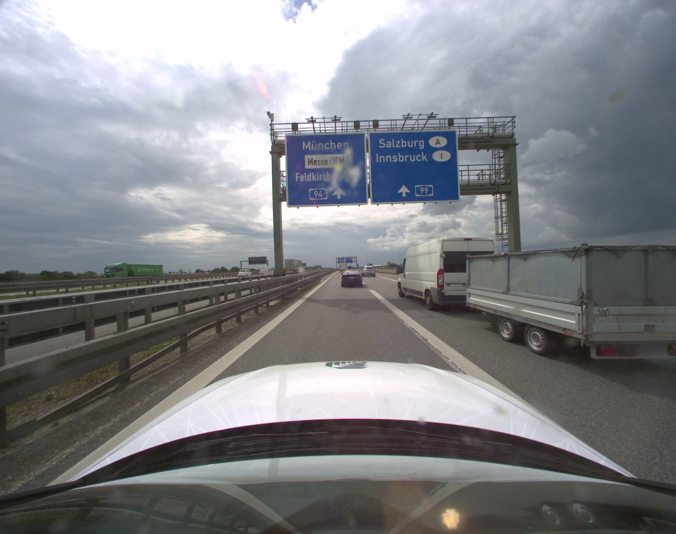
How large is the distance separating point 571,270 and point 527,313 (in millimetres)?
1101

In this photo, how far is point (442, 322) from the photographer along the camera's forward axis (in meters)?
6.93

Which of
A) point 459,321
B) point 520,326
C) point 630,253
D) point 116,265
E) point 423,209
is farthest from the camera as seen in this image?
point 116,265

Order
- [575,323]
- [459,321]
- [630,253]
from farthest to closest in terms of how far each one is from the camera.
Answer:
[459,321] > [575,323] > [630,253]

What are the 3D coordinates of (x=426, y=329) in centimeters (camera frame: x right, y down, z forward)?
(202, 150, 606)

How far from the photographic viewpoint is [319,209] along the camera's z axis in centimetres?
1492

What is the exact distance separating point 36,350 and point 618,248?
32.8ft

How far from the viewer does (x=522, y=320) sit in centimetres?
458

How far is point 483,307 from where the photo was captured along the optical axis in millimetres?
5770

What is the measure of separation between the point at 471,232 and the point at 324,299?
741 centimetres

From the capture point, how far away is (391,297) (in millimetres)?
12756

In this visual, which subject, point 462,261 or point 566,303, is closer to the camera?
point 566,303

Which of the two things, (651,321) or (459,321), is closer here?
(651,321)

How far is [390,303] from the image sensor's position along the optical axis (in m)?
10.5

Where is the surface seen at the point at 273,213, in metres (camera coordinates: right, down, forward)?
(-4.17, -3.08, 15.14)

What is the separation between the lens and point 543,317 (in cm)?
408

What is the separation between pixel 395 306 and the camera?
31.9 ft

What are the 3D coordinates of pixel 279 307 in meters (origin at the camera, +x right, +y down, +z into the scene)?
(-2.52, 1.65, 10.13)

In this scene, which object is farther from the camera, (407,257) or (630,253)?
(407,257)

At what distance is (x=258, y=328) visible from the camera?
657cm

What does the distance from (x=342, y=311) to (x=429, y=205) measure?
9497 mm

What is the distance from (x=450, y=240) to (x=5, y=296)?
2856cm

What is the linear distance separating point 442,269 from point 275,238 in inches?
411
